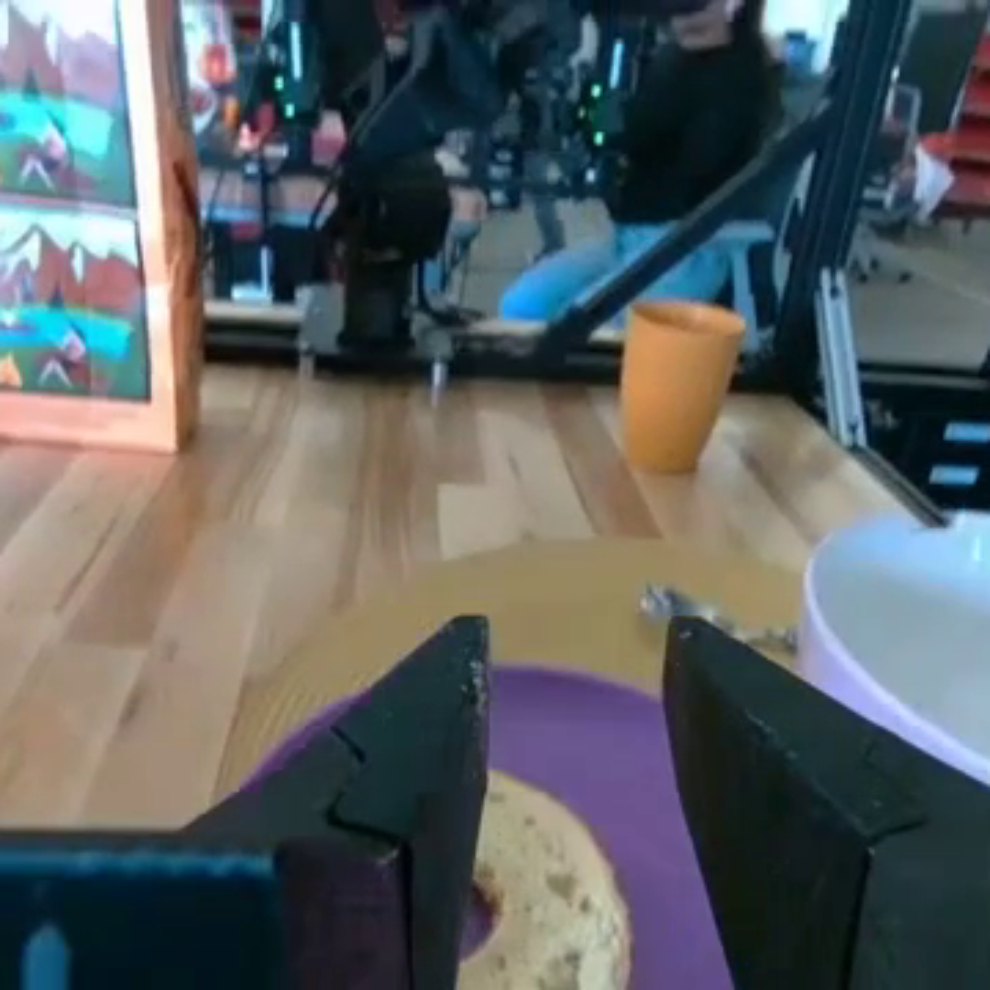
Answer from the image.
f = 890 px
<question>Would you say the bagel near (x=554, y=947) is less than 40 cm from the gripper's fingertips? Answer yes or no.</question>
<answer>yes</answer>
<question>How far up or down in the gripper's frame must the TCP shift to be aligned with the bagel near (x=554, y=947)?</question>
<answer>down by 14.4 cm</answer>
